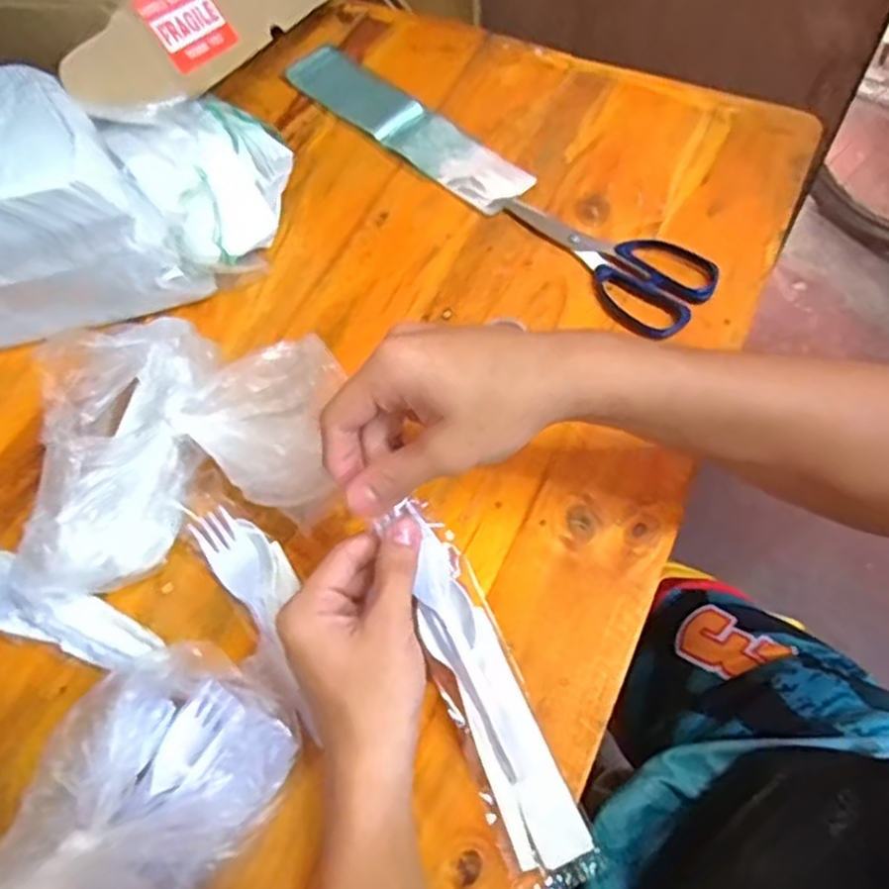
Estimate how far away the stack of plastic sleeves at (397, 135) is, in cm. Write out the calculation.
Opposite edges: (300, 58), (516, 199)
Actual size ~ 21.8 cm
Apparent size = sqrt((516 - 300)**2 + (199 - 58)**2) = 258 px
Focal length ~ 730 px
Depth = focal length * actual size / apparent size = 730 * 21.8 / 258 = 61.7 cm
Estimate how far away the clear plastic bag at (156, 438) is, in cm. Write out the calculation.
Opposite edges: (38, 485), (334, 485)
Actual size ~ 18.0 cm
Apparent size = 334 - 38 = 296 px
Depth = focal length * actual size / apparent size = 730 * 18.0 / 296 = 44.4 cm
